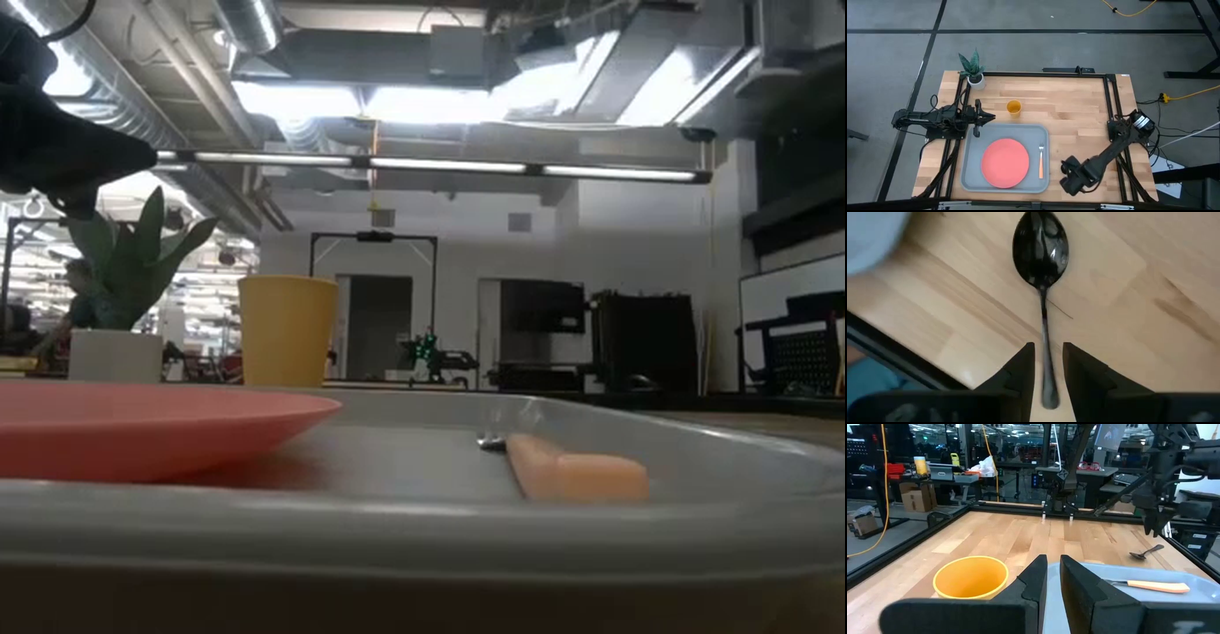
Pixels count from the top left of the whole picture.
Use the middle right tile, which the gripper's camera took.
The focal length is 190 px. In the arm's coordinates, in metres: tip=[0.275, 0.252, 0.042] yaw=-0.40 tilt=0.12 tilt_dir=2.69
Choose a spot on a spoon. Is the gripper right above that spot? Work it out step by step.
Spoon: pixel (1041, 252)
Where the gripper would land: (1053, 320)
Offset right in the picture ~ -0.009 m
Offset up in the picture ~ 0.053 m
Picture right, in the arm's axes = (cos(yaw), sin(yaw)) = (cos(-0.40), sin(-0.40)) = (0.921, -0.389)
Picture up, in the arm's axes = (-sin(yaw), cos(yaw)) = (0.389, 0.921)
Move = offset right * picture right + offset up * picture up = -0.009 * (0.921, -0.389) + 0.053 * (0.389, 0.921) = (0.012, 0.052) m
Goal = tip + move = (0.275, 0.252) + (0.012, 0.052) = (0.287, 0.304) m
Distance to move = sqrt(0.012**2 + 0.052**2) = 0.053 m
Lined up (within 0.02 m)? 0.053 >= 0.02, so no
